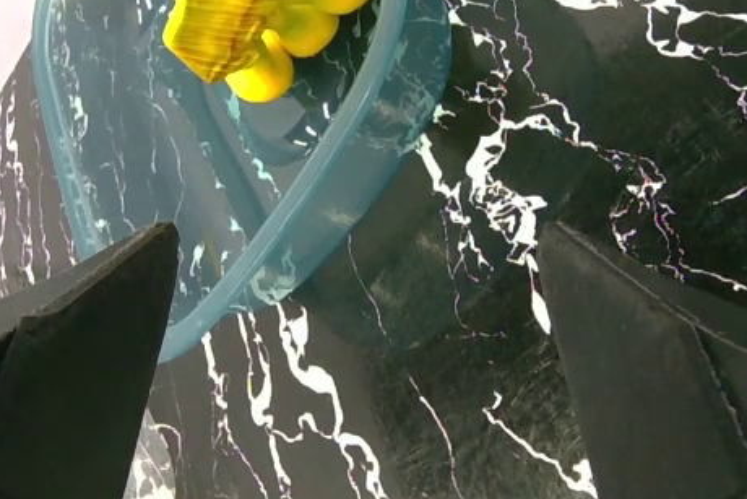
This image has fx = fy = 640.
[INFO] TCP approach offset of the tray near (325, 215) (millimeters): 68
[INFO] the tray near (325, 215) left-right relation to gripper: left
